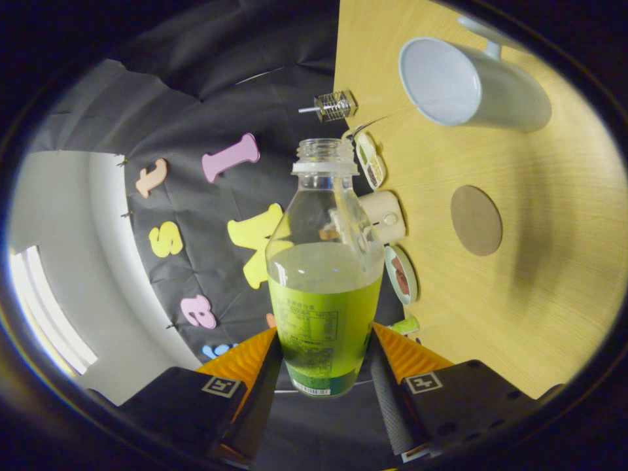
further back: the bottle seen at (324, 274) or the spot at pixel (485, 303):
The spot at pixel (485, 303)
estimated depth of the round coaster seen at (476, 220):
233 millimetres
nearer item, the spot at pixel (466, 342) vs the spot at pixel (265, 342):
The spot at pixel (265, 342)
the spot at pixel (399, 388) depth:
60 millimetres
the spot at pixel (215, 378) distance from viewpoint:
64 millimetres
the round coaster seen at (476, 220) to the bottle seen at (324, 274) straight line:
270 millimetres
